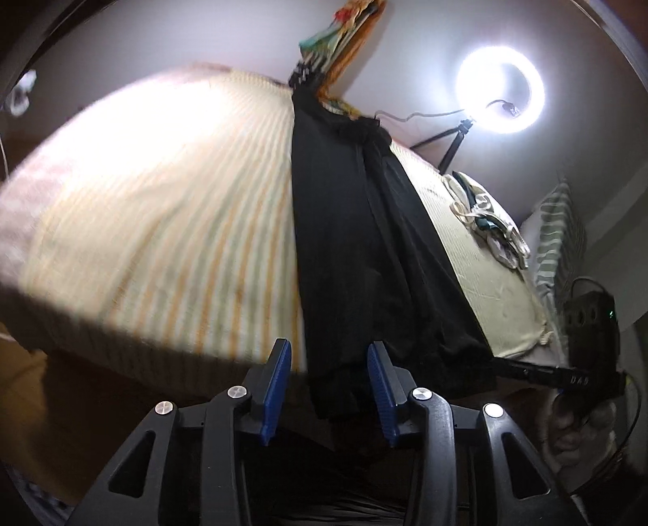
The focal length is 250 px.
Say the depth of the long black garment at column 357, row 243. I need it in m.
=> 0.212
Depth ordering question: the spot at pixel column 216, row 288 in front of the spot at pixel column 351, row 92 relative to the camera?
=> Yes.
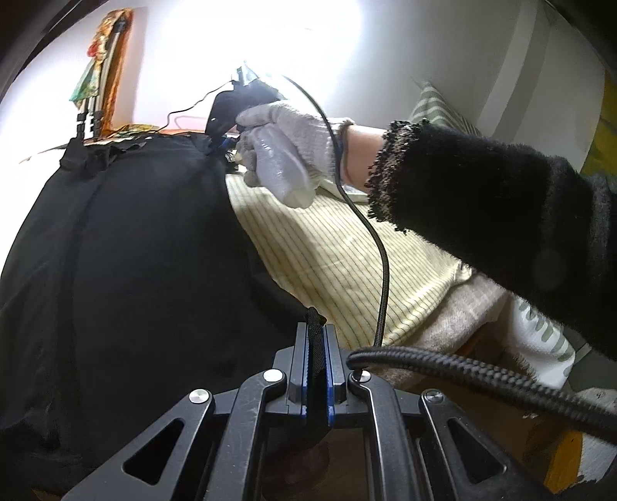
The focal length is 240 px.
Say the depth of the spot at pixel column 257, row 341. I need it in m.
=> 0.144
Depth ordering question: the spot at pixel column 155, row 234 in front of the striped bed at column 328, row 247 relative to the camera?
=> Yes.
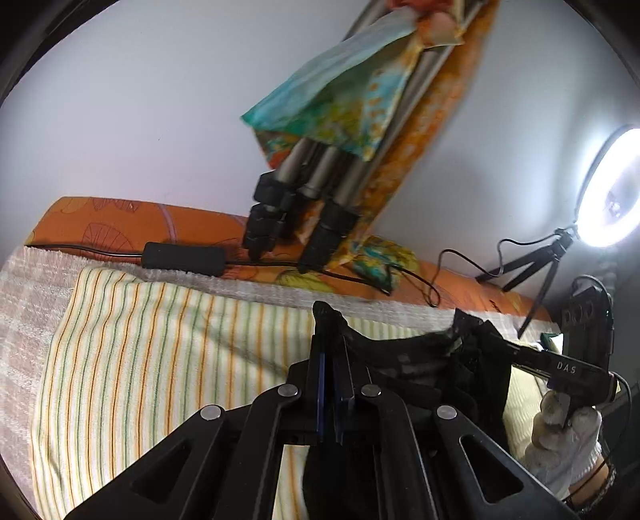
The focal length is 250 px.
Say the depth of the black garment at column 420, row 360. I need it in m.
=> 0.190
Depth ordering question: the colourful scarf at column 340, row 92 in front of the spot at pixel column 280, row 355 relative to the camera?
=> Yes.
